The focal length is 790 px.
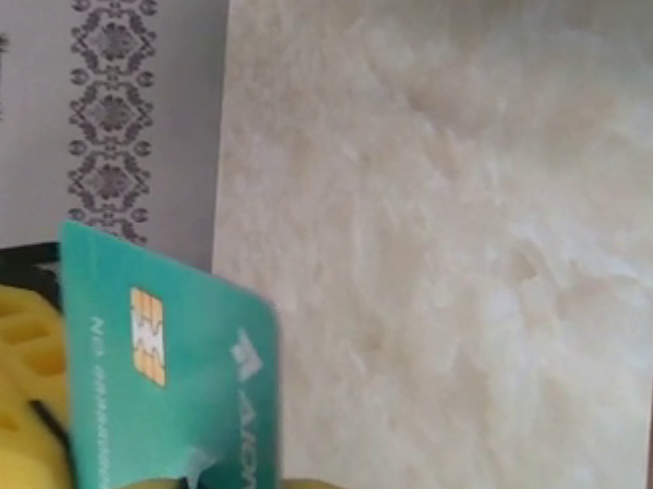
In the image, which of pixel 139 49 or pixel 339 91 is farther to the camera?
pixel 139 49

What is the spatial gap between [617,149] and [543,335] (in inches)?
2.57

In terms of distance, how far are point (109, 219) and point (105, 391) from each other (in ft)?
1.95

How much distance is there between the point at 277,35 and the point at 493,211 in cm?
24.2

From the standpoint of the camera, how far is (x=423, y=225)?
327mm

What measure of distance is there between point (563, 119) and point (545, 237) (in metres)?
0.04

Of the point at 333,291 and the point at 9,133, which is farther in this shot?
the point at 9,133

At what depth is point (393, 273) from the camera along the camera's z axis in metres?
0.35

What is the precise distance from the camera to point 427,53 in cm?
32.1

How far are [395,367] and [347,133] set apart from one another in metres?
0.12

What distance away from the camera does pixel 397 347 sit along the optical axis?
0.35 metres

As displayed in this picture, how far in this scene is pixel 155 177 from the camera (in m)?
0.68

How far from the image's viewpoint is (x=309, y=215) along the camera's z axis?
43.7 centimetres

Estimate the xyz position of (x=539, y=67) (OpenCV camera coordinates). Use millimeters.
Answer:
(67, -57, 260)

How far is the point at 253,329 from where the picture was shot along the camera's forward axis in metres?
0.07

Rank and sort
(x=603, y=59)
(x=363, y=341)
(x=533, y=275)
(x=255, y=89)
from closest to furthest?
(x=603, y=59), (x=533, y=275), (x=363, y=341), (x=255, y=89)

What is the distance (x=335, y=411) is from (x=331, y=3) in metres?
0.21

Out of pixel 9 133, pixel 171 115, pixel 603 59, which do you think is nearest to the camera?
pixel 603 59

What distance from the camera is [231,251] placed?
0.57 metres

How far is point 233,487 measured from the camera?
0.268ft

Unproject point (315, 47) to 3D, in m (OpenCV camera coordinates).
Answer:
(-0.006, -0.106, 0.423)

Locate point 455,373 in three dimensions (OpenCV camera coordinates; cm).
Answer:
(4.8, 4.9, 30.8)

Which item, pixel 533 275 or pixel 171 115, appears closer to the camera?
pixel 533 275
